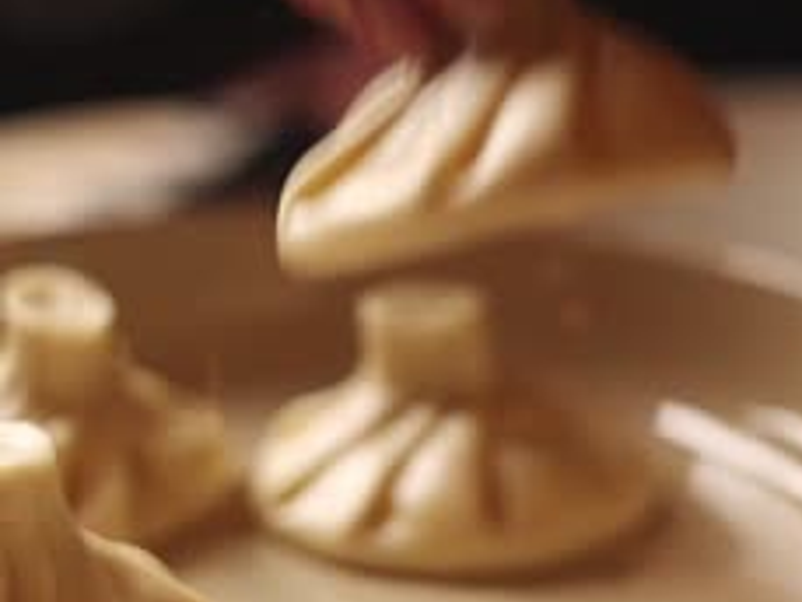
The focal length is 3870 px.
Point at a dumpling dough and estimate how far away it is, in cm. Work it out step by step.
Pixel: (499, 141)
Endpoints: (281, 215), (698, 78)
Size in the image = sqrt((698 - 281)^2 + (215 - 78)^2) = 439 px
Real size: about 7.2 cm
Depth = focal length * real size / size in the image = 3870 * 7.2 / 439 = 63.5 cm
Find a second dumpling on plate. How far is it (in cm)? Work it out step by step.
Pixel: (443, 453)
Endpoints: (271, 421), (656, 498)
Size in the image = sqrt((656 - 271)^2 + (498 - 421)^2) = 393 px
Real size: about 7.0 cm
Depth = focal length * real size / size in the image = 3870 * 7.0 / 393 = 68.9 cm
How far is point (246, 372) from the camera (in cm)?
75.2
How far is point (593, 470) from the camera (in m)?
0.693
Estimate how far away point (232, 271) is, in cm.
76.4
